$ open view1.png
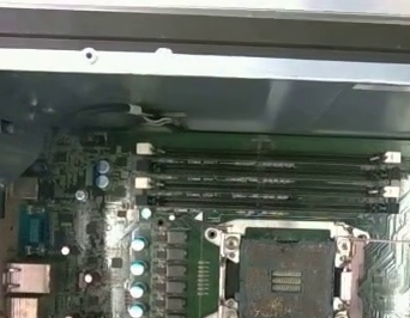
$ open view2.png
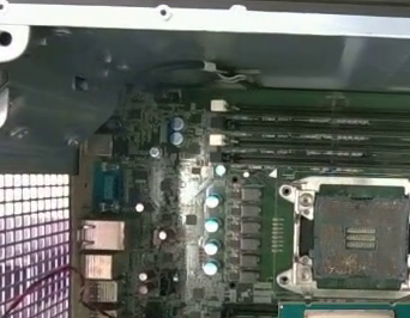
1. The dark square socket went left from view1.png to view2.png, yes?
no
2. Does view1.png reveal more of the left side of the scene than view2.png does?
no
